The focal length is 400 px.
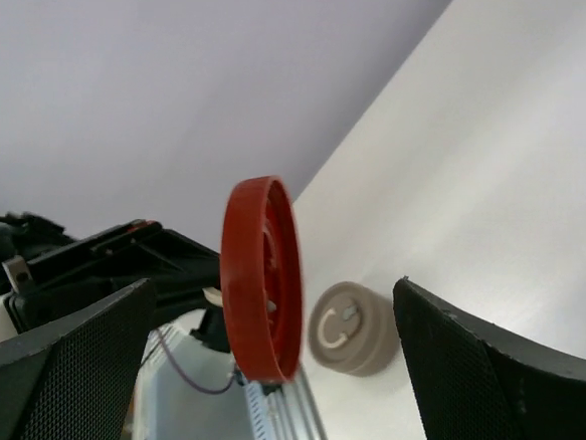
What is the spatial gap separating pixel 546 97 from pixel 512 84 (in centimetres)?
6.1

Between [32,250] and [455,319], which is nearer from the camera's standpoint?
[455,319]

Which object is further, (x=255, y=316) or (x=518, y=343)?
(x=255, y=316)

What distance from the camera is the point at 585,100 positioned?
446 millimetres

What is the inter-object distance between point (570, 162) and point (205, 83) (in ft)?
1.99

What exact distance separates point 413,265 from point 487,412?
1.537 feet

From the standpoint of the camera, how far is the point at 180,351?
98.7 centimetres

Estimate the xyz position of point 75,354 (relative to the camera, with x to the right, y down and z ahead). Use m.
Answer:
(-0.049, 0.031, 0.087)

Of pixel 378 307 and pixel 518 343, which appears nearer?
pixel 518 343

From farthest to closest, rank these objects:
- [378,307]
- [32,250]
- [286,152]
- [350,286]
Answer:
[286,152]
[350,286]
[378,307]
[32,250]

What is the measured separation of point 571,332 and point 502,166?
21.6 cm

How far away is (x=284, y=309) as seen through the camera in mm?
242

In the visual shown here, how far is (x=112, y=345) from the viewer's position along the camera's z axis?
0.347ft

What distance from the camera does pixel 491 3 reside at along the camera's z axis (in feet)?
2.10

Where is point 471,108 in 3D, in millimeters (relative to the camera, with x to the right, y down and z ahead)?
(257, -159, 574)

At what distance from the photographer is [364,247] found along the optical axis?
2.055 ft

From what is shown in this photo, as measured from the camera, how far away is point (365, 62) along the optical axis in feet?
2.67

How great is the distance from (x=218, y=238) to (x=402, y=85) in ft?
1.73

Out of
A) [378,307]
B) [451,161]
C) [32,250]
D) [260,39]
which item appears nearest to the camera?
[32,250]

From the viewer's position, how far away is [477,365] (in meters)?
0.09

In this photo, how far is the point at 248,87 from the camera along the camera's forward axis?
784mm

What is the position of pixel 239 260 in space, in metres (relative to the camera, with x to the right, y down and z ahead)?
(-0.024, 0.019, 0.179)

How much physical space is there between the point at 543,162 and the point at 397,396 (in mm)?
320
